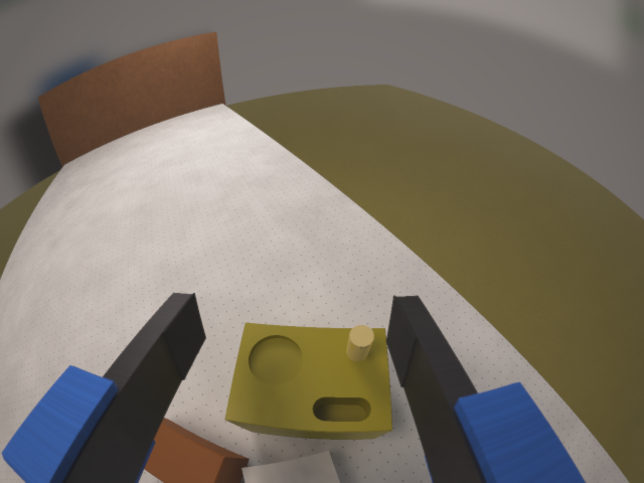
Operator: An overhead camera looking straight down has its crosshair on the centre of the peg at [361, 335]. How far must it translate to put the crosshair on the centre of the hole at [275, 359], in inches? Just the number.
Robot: 2
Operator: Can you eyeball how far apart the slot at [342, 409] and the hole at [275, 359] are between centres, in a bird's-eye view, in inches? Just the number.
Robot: 2
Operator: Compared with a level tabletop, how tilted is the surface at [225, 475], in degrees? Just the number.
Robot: 90
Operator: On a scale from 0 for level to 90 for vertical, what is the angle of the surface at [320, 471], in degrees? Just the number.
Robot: 0
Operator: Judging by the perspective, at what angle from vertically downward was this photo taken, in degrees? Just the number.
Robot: 47
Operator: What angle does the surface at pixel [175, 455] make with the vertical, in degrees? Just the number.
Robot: 90
